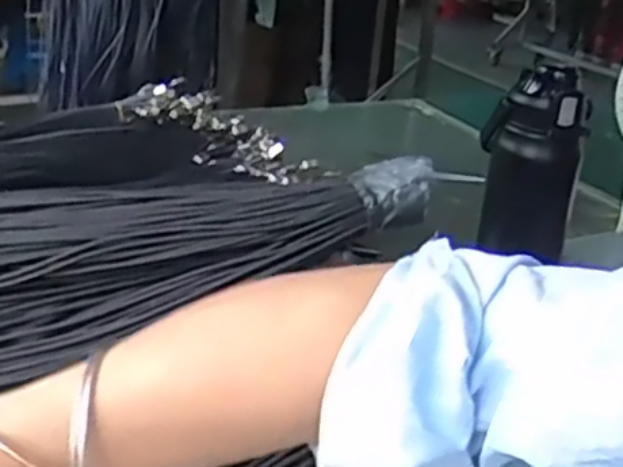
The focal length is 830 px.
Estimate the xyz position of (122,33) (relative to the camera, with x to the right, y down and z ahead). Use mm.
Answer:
(-528, -562, 2349)

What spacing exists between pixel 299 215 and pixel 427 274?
0.321 m

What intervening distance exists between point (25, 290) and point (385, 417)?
345 mm

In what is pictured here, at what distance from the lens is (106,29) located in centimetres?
234.0

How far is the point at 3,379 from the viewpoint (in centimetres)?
52.9

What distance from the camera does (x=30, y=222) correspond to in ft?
1.998

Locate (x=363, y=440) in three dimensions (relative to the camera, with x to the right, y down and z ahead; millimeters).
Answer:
(20, 78, 317)

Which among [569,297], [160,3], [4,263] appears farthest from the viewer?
[160,3]

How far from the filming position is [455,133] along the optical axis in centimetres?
155.5

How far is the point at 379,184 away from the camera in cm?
67.6

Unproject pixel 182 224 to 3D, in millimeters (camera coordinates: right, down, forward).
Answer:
(-95, -7, 622)

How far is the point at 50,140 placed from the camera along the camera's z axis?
985 mm

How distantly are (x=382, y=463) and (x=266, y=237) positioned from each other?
0.331 meters

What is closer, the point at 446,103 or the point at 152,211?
the point at 152,211

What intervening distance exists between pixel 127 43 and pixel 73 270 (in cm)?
190.2

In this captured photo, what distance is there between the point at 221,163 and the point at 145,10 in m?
1.487

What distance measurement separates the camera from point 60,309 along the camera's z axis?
573 mm

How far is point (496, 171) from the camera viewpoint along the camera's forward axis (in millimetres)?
870

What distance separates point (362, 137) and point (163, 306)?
1071 millimetres

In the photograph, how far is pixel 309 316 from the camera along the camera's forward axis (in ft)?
1.160

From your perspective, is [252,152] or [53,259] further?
[252,152]

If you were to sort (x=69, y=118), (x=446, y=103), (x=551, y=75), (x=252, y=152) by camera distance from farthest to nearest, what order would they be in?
(x=446, y=103)
(x=69, y=118)
(x=252, y=152)
(x=551, y=75)

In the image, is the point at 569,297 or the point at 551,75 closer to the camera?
the point at 569,297
